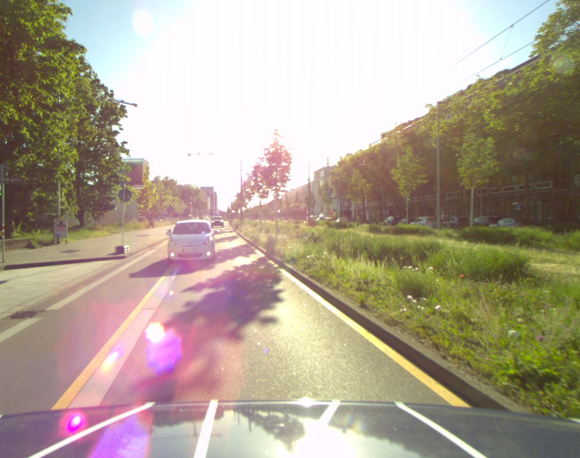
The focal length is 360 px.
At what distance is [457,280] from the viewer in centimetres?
812

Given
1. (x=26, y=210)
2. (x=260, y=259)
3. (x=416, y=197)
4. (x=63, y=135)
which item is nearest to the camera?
(x=260, y=259)

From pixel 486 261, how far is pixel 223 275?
6064 millimetres

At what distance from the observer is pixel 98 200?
35.2m

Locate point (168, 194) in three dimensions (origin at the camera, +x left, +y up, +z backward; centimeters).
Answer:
(2615, 723, -7222)

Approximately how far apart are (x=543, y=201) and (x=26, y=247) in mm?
55515

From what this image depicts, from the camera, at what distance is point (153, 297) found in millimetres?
7341

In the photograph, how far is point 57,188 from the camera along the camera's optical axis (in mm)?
16869

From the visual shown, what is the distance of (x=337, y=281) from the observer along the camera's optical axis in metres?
8.54

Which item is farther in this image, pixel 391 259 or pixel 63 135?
pixel 63 135

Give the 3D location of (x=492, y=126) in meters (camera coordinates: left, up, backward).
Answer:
(-15.48, 8.33, -32.88)

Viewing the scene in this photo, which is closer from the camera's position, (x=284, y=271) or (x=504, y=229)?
(x=284, y=271)

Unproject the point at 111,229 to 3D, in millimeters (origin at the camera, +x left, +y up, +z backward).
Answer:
(18525, -81, -34002)

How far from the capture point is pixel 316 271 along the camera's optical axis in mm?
9050

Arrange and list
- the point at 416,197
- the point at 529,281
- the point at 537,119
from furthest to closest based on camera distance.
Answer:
1. the point at 416,197
2. the point at 537,119
3. the point at 529,281

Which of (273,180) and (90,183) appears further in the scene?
(90,183)

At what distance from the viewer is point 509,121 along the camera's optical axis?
34376 mm

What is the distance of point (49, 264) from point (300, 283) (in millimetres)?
8882

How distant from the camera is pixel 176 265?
12.1 m

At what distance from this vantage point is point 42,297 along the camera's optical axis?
7202mm

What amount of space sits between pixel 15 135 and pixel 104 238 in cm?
1243

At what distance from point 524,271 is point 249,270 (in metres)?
6.35

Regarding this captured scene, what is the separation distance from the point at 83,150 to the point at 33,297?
94.8 ft
